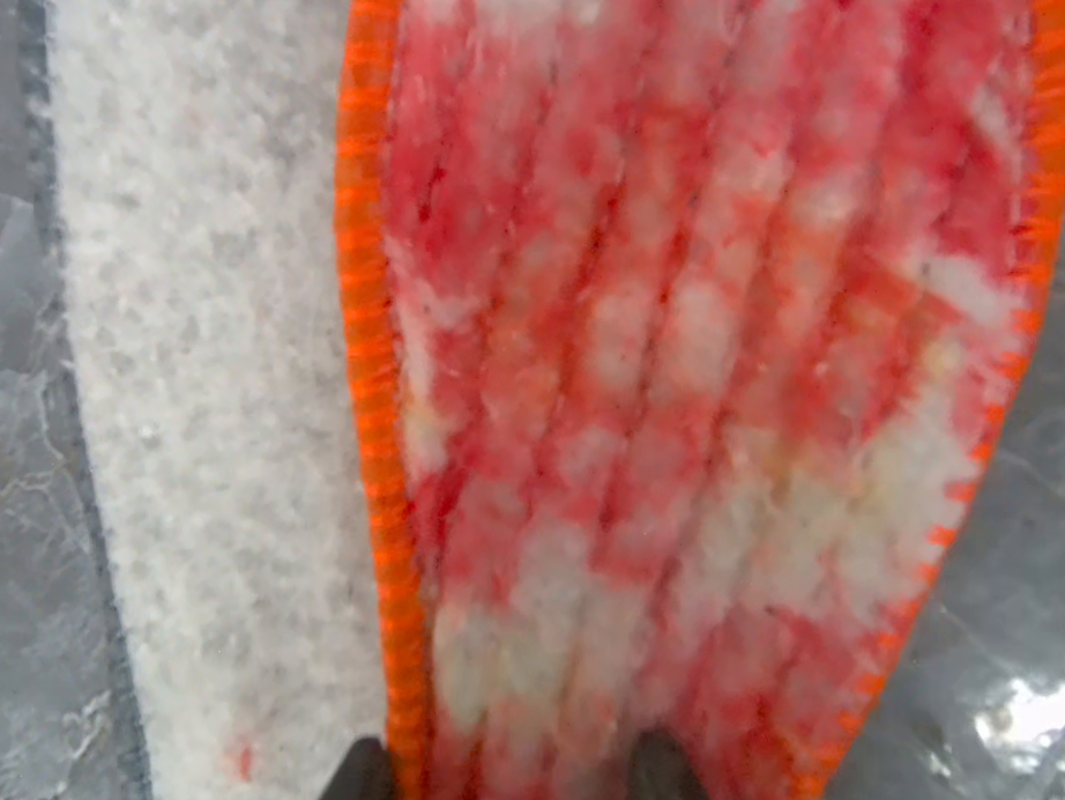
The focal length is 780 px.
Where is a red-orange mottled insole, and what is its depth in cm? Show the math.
Location: (713, 81)
Endpoints: (351, 356), (1022, 366)
Span in the image = sqrt((1022 - 351)^2 + (366 - 356)^2) = 671 px
Actual span: about 7.0 cm
Depth = focal length * actual span / span in the image = 780 * 7.0 / 671 = 8.1 cm
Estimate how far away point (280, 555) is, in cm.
10.3
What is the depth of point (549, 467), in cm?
8.7
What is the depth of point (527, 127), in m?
0.08
